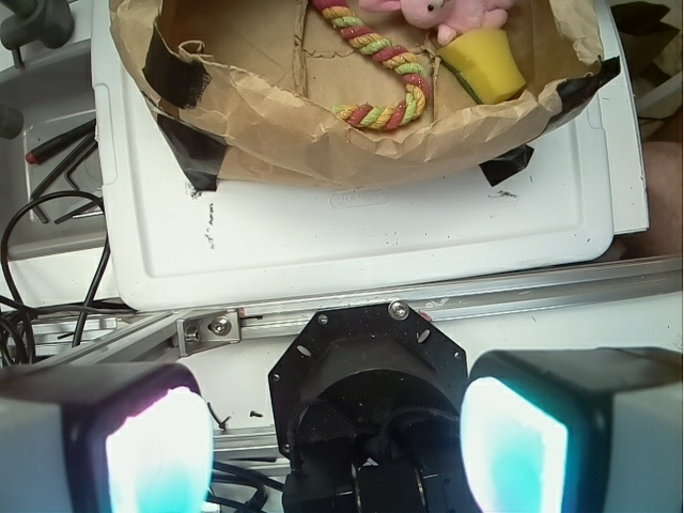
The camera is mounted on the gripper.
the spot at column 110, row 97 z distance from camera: 288 mm
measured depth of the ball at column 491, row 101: not in frame
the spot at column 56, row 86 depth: 300 mm
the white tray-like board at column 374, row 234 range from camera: 292 mm
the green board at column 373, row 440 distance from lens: not in the image
